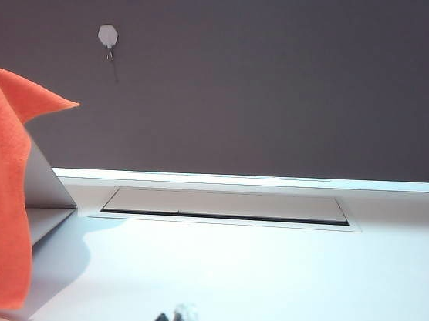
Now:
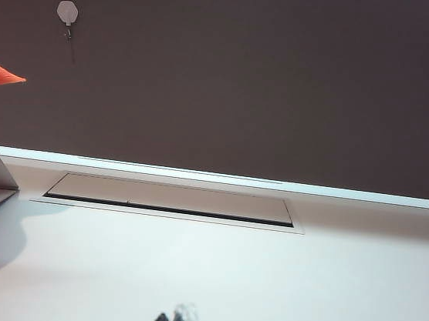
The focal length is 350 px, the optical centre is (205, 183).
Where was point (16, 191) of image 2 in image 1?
[75, 209]
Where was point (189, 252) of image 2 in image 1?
[245, 258]
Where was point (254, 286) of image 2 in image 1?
[315, 289]
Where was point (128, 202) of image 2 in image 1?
[179, 211]
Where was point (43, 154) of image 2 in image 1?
[96, 172]
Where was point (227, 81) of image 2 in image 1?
[267, 84]
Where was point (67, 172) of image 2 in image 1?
[120, 187]
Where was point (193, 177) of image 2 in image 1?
[239, 182]
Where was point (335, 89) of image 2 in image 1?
[381, 79]
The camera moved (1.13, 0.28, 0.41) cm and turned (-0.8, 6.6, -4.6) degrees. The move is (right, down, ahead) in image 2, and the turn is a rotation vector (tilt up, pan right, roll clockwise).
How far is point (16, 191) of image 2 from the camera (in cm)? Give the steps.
Same point in image 1: (75, 209)
Lens distortion: small
Corrected for the turn = (75, 209) rotated by (0.8, -6.6, 4.6) degrees = (25, 193)
Shift in x = 25 − 16 = 9 px, too small to triangulate
Depth ≈ 52.1 cm
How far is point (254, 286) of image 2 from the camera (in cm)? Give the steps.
Same point in image 1: (315, 289)
Lens distortion: small
Corrected for the turn = (315, 289) rotated by (0.8, -6.6, 4.6) degrees = (263, 287)
Shift in x = 263 − 254 = 9 px, too small to triangulate
Depth ≈ 38.6 cm
